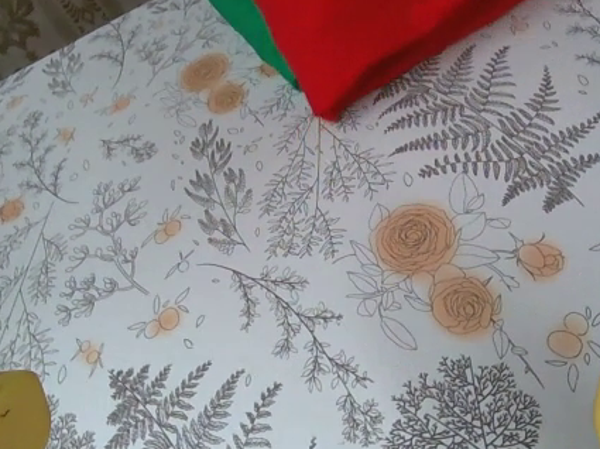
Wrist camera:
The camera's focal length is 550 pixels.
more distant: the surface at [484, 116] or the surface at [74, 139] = the surface at [74, 139]
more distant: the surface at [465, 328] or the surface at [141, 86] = the surface at [141, 86]
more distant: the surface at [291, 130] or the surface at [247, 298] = the surface at [291, 130]
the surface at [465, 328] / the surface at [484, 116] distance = 122 millimetres
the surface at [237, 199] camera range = 315 millimetres
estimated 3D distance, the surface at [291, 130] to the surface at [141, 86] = 145 millimetres
